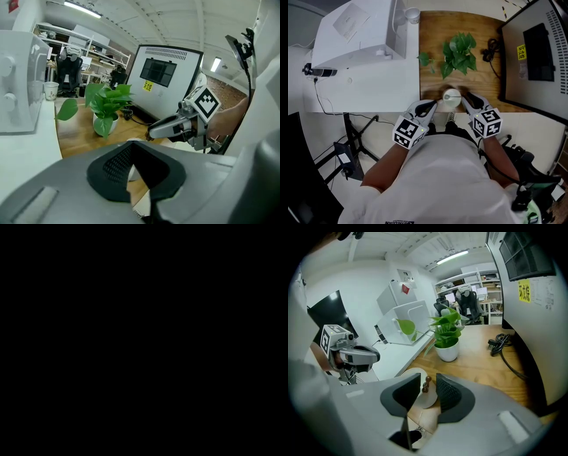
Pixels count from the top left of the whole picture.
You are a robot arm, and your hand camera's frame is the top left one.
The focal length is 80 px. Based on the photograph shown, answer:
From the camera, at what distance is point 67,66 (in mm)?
983

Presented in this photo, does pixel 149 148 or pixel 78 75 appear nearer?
pixel 149 148

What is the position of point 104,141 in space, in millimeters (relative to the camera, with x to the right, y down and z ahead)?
(-129, 111, 276)

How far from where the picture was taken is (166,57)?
0.390 meters

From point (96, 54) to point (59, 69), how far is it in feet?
6.124

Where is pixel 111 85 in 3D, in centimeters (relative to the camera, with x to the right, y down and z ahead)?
(-95.8, -90.8, 256.3)

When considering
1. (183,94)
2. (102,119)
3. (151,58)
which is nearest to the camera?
(102,119)

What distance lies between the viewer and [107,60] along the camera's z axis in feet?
9.219

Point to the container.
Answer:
(131, 170)

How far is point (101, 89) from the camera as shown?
131 mm

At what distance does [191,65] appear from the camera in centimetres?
32.8

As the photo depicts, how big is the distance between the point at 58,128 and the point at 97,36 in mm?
4405

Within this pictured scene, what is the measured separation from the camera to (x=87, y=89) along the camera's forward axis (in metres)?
0.150

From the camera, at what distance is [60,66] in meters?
0.921

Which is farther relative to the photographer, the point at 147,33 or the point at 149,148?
the point at 147,33

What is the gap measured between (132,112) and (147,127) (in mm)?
130

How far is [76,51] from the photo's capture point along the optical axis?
0.912 meters

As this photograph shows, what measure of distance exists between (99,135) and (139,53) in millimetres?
564
